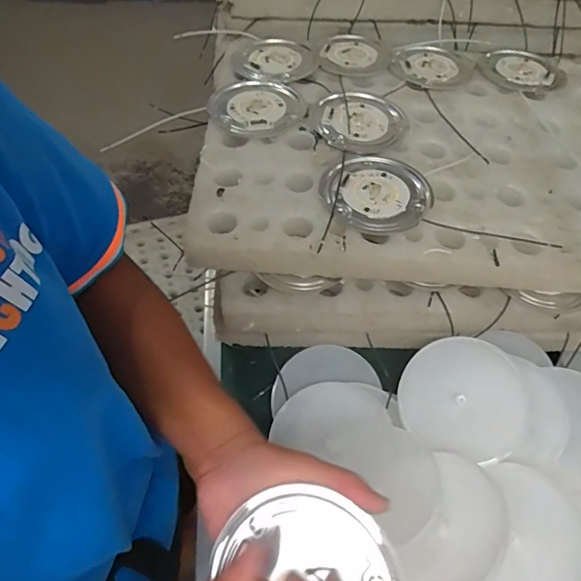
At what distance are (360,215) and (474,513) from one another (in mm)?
265

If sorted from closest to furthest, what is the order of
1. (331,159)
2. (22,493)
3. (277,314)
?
(22,493)
(277,314)
(331,159)

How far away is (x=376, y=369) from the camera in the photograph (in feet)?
1.551

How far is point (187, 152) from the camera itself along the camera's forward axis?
1.869 meters

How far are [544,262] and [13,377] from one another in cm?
41.5

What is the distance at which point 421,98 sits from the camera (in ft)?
1.793

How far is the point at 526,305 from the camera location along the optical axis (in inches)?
17.28

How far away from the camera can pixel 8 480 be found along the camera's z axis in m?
0.193

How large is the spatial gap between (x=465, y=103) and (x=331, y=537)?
0.497 m

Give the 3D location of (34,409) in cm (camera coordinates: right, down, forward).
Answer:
(-11.1, 5.2, 20.3)

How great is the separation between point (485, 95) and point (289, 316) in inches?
14.89

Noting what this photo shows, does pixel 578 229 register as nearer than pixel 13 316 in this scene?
No

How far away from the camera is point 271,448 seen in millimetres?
301

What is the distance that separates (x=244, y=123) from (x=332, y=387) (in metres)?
0.294

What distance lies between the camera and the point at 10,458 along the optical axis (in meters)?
0.194

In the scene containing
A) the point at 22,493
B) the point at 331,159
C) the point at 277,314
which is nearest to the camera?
the point at 22,493

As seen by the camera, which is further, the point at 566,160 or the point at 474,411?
the point at 566,160

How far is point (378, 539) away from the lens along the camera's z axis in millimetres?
262

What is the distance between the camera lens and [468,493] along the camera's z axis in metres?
0.376

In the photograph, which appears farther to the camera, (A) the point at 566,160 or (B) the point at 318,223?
(A) the point at 566,160

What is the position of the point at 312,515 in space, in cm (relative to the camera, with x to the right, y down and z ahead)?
(1.3, 13.1, 27.2)

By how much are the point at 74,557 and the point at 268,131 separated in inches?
16.14

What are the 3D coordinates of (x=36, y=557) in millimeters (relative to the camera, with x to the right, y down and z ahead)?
(-116, 122, 213)
